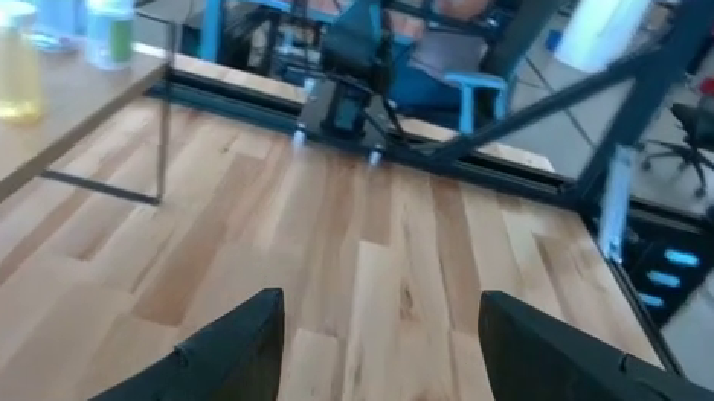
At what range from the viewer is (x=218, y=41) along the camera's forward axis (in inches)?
67.65

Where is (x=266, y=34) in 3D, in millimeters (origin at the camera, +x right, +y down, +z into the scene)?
(-468, -850, 2570)

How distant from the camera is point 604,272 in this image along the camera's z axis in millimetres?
617

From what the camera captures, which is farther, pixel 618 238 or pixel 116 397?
pixel 618 238

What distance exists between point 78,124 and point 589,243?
24.31 inches

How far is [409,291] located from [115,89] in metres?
0.31

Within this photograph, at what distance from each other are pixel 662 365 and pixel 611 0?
14.970 ft

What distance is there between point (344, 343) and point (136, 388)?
35.7 cm

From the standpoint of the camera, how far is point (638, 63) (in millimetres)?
626

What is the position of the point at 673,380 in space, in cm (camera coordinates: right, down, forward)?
(4.4, 2.5, 6.7)

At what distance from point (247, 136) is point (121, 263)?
0.954 feet

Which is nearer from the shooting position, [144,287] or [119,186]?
[144,287]

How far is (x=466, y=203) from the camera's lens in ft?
2.19

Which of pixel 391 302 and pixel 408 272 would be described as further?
pixel 408 272

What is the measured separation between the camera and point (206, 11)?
5.348 ft

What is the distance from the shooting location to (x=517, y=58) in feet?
5.81

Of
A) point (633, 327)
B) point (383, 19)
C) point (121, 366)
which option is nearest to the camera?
point (121, 366)

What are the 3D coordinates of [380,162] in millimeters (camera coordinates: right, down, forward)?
(33, -53, 702)

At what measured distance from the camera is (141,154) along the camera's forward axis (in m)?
0.56

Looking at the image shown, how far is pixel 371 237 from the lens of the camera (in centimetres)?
54.3

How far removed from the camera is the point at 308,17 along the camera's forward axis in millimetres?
1594

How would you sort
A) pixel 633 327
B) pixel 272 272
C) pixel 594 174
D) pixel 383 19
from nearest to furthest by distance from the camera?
pixel 272 272, pixel 633 327, pixel 383 19, pixel 594 174

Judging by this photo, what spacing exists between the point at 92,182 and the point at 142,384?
1.632ft
